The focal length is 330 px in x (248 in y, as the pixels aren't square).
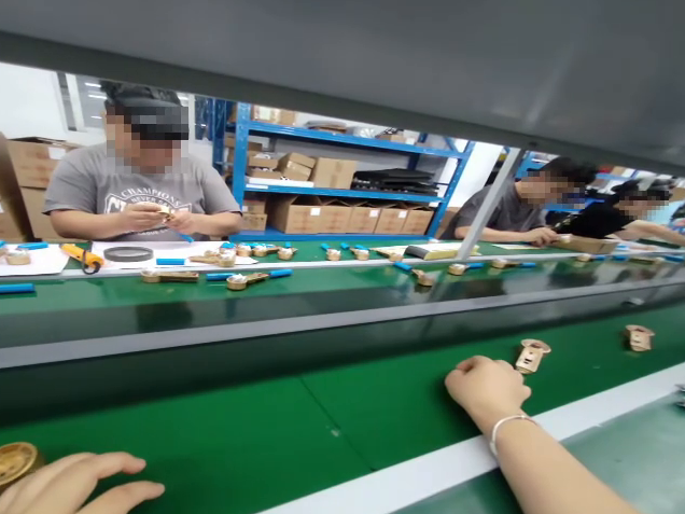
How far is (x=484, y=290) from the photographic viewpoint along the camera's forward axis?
1.971 meters

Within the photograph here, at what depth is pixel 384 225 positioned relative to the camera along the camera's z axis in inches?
128.24

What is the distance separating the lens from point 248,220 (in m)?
2.629

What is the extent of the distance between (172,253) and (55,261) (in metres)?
0.264

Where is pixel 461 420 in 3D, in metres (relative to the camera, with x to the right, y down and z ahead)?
(0.147, 0.264, 0.400)

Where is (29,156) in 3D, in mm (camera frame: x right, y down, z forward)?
(-1610, -699, 1621)

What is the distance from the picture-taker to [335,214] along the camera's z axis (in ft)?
9.397

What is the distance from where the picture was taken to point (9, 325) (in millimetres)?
488

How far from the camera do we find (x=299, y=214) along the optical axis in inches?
103.93

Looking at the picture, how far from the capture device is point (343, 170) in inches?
107.99

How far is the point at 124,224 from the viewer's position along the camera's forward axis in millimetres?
823

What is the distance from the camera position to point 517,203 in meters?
1.979

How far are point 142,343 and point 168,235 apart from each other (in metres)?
0.707

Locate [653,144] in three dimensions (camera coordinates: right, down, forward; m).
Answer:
(1.142, -0.530, 1.605)
